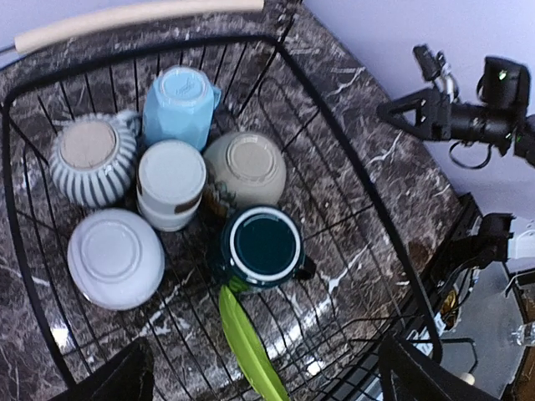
the dark-teal mug at (264,249) distance (gripper tips) = 17.0 cm.
the white bowl at (114,257) distance (gripper tips) = 20.3 cm.
the beige bowl at (246,170) distance (gripper tips) = 23.3 cm.
the small white-brown cup distance (gripper tips) = 19.3 cm.
the light-blue mug at (180,105) distance (gripper tips) = 22.9 cm.
the grey-striped mug at (91,160) distance (gripper tips) = 23.6 cm.
